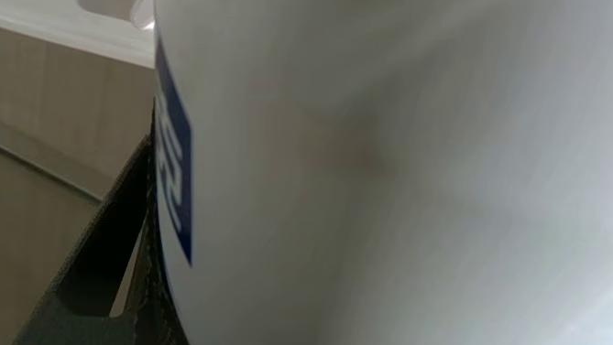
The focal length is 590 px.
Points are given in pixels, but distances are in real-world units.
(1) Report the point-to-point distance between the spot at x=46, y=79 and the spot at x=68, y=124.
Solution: About 2.3 inches
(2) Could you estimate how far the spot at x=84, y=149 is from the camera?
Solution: About 27.0 inches
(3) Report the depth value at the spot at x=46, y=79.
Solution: About 26.2 inches
